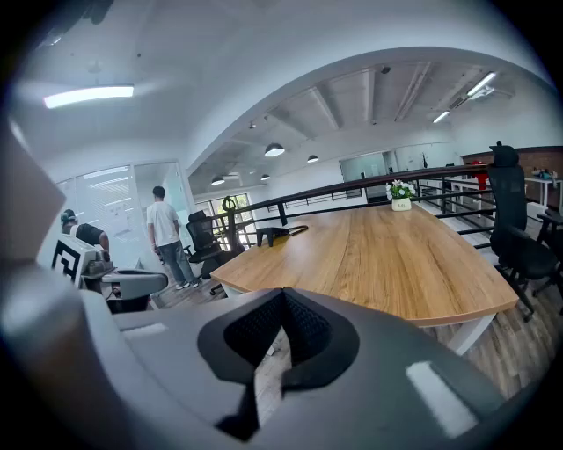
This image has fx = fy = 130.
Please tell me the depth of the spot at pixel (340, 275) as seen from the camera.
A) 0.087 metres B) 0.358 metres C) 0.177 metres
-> B
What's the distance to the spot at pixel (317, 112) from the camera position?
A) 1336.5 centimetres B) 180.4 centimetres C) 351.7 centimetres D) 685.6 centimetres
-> C
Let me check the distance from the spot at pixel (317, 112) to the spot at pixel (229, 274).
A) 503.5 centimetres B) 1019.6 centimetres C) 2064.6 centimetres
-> A
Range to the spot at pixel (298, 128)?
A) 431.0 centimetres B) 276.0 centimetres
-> A
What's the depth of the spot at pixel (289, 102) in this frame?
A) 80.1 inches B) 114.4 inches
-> B
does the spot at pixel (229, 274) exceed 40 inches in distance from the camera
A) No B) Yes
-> A
